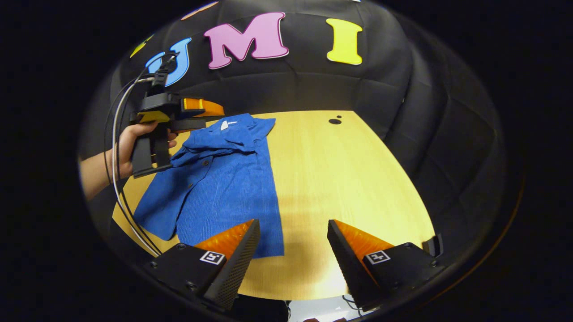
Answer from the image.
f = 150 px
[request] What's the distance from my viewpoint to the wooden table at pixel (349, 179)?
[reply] 32 centimeters
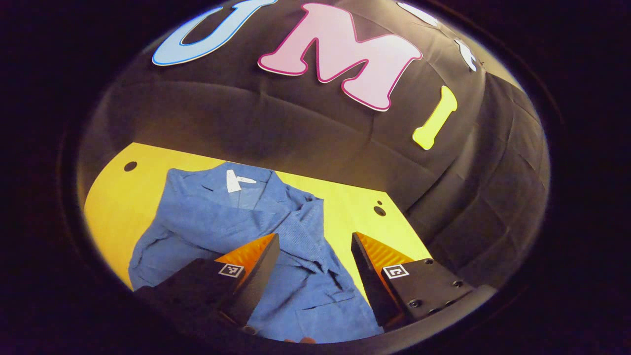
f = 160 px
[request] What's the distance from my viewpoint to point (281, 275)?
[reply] 23 centimeters
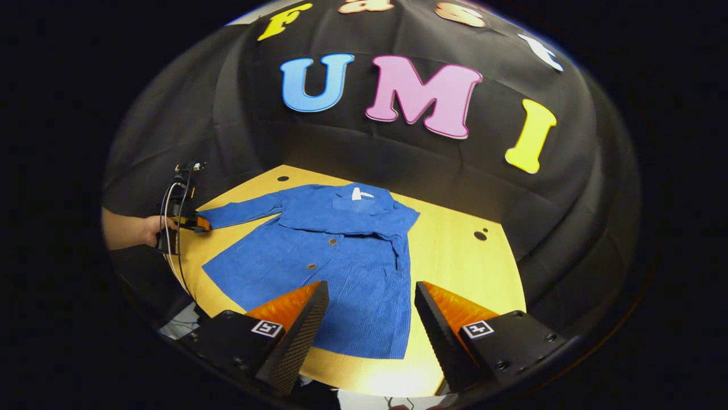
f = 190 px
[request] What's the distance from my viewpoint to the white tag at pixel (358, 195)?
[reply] 70 centimeters
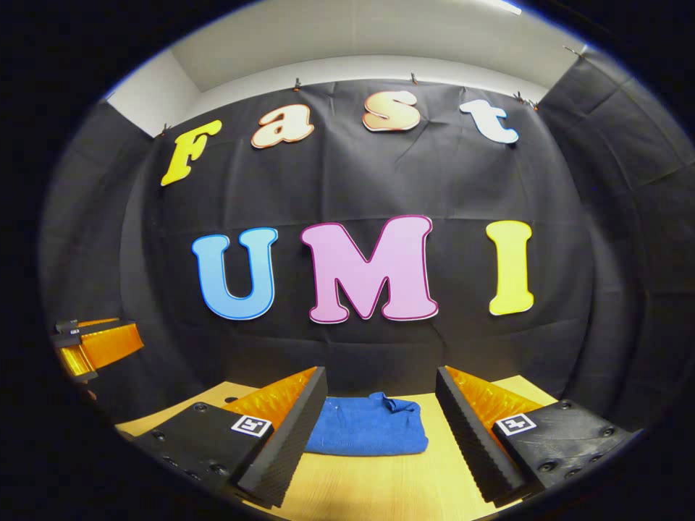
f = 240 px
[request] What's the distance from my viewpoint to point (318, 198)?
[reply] 66 centimeters
